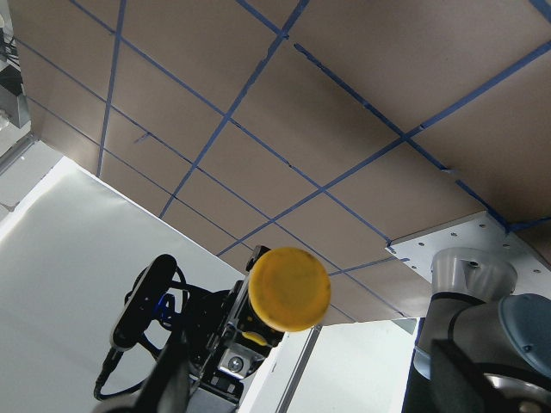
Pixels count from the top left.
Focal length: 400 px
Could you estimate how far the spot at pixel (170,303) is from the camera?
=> ~13.3 inches
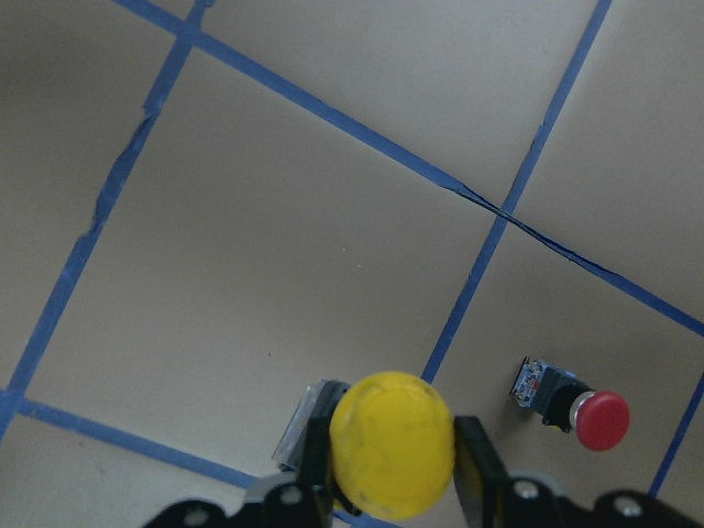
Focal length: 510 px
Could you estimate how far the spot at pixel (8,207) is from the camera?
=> ~11.2 inches
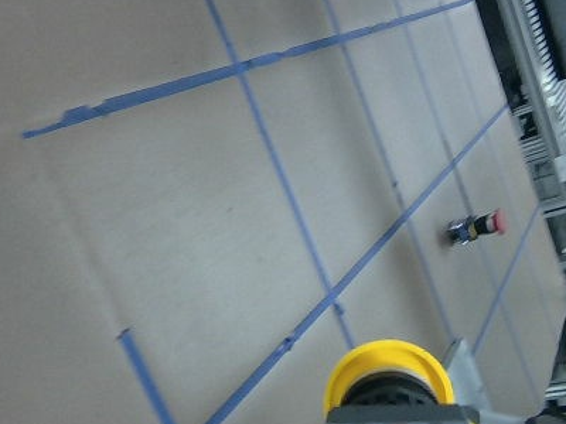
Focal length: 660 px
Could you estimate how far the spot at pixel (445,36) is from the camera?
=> ~47.0 inches
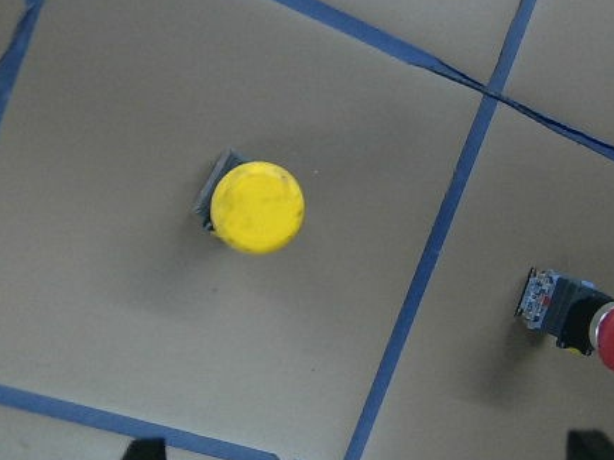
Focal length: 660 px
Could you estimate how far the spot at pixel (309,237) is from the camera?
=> ~14.0 inches
